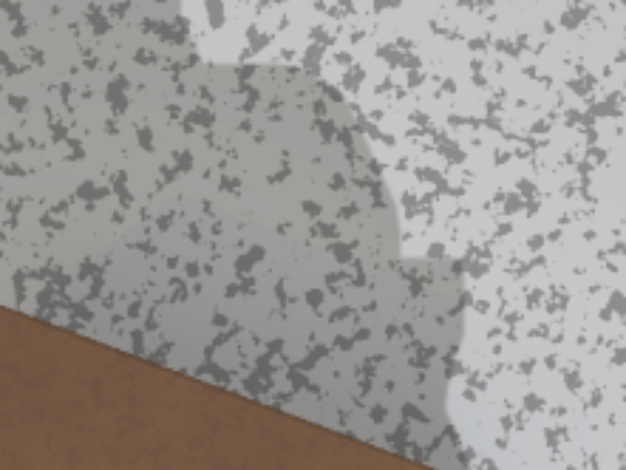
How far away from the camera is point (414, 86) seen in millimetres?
248

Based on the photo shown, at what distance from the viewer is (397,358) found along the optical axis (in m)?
0.24

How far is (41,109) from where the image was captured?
23.3 cm

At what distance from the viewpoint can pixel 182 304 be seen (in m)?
0.23
